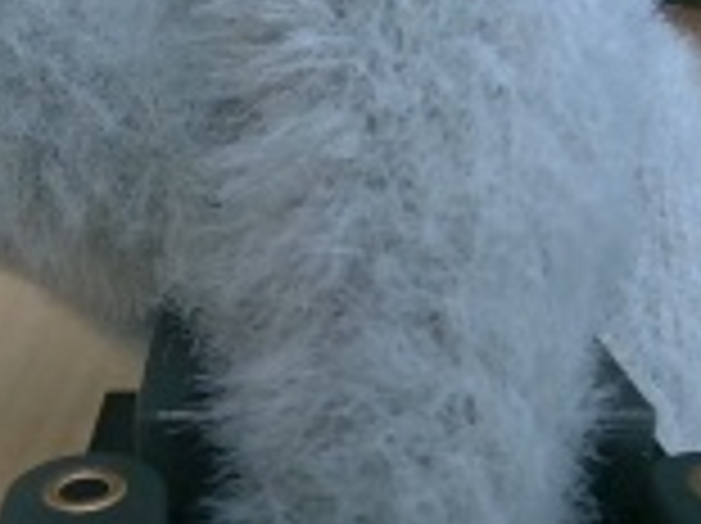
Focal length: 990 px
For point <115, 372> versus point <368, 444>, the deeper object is point <115, 372>.
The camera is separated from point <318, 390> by 8.1 centimetres.
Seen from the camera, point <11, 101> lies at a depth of 9.5 centimetres.
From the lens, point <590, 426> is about 8.5 centimetres away.
